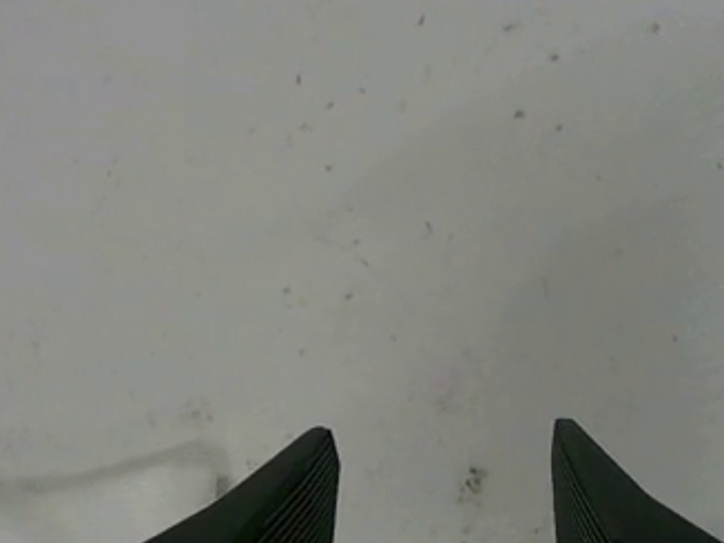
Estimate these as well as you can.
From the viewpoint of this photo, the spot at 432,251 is 0.27 m away.
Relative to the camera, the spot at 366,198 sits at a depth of 0.29 m.
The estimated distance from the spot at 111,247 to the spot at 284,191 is 0.09 m.
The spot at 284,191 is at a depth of 0.31 m.
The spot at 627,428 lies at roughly 0.22 m from the camera.
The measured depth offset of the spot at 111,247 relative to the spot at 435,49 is 0.08 m.
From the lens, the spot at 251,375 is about 0.30 m away.
